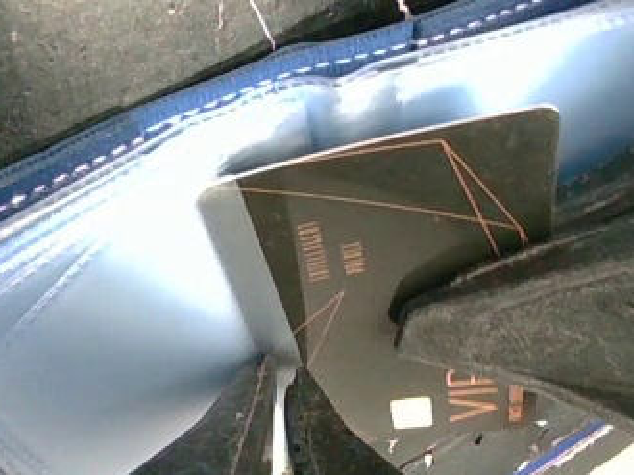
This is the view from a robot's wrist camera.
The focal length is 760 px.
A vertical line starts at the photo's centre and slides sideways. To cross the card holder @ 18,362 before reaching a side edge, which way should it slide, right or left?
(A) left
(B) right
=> (A)
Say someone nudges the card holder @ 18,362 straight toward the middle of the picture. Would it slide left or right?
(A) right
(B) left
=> (A)
